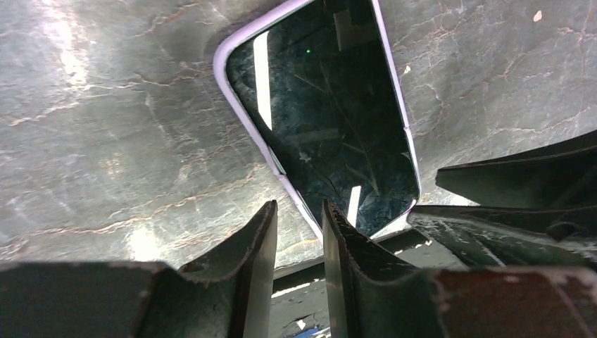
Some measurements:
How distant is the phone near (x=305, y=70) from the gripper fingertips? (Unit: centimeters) 6.4
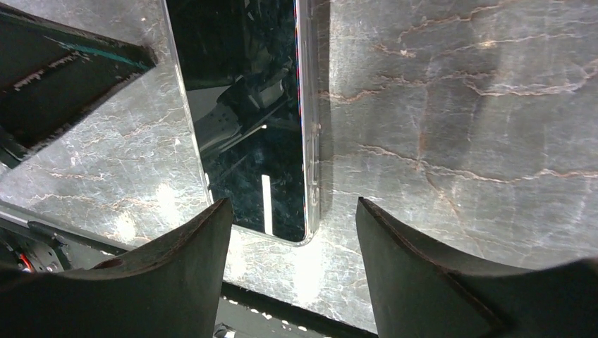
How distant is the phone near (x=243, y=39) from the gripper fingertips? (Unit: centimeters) 8.0
